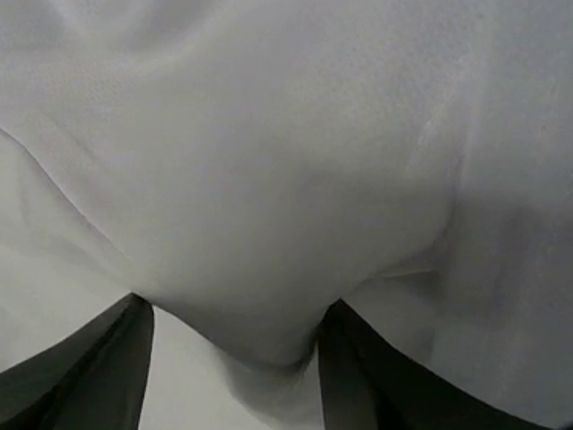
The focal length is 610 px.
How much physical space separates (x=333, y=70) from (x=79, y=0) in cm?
7.4

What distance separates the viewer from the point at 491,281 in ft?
0.457

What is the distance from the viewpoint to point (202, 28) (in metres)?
0.139

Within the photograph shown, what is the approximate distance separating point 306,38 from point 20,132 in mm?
104

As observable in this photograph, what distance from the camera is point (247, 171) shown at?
146mm

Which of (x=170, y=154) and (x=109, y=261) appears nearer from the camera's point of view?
(x=170, y=154)

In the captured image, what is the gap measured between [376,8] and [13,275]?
202 mm

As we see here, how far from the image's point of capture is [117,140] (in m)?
0.167

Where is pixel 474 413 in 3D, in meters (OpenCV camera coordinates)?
(0.024, 0.025, 0.077)

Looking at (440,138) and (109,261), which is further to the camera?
(109,261)

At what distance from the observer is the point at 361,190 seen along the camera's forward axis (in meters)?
0.134

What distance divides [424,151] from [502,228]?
2.5 centimetres

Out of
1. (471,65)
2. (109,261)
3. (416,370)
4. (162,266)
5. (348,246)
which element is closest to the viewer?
(416,370)

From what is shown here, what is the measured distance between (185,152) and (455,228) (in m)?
0.068

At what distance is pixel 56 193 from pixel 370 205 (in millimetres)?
115

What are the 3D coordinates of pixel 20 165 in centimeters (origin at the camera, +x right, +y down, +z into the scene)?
(-9.1, -1.7, 20.5)

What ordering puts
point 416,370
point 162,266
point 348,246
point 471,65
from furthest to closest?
1. point 162,266
2. point 348,246
3. point 471,65
4. point 416,370

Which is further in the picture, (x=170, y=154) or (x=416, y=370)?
(x=170, y=154)

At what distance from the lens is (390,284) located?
14.9cm

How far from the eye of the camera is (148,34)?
0.147 m

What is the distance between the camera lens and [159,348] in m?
0.220

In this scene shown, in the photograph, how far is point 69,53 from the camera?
0.165 meters

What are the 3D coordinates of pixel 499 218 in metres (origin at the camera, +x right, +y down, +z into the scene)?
(0.045, 0.001, 0.132)
